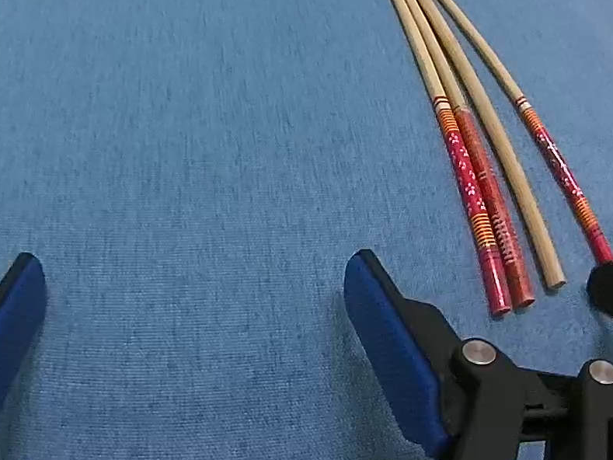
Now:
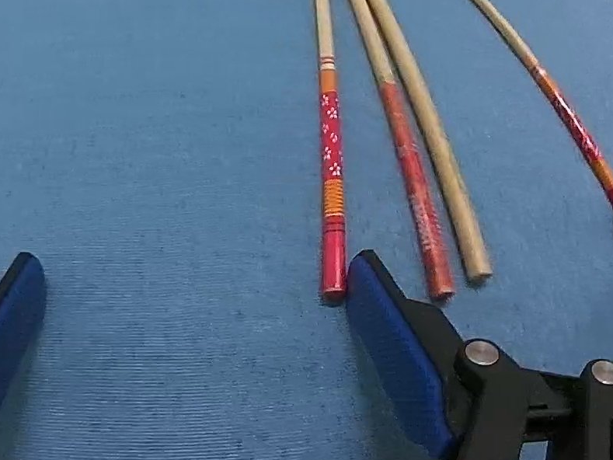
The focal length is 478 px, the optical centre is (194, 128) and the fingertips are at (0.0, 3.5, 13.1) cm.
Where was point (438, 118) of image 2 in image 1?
[510, 144]
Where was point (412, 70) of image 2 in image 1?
[484, 98]
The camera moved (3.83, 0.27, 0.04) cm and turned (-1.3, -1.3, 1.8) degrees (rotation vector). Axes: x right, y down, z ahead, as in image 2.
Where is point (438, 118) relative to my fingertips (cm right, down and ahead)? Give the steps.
Match in image 1: (510, 144)
Lens distortion: too large to triangulate
Depth ≈ 15.2 cm
Right of the camera ≈ 8.6 cm
Down from the camera ≈ -0.4 cm
From the fingertips = (right, down, depth) - fingertips = (8.6, -0.4, 15.2) - (0.0, 3.5, 13.1) = (8.6, -3.9, 2.1) cm
Between the fingers? no
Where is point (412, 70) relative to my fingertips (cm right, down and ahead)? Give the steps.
Match in image 1: (484, 98)
Lens distortion: too large to triangulate
Depth ≈ 16.6 cm
Right of the camera ≈ 8.3 cm
Down from the camera ≈ -2.2 cm
From the fingertips = (right, down, depth) - fingertips = (8.3, -2.2, 16.6) - (0.0, 3.5, 13.1) = (8.3, -5.7, 3.5) cm
Between the fingers? no
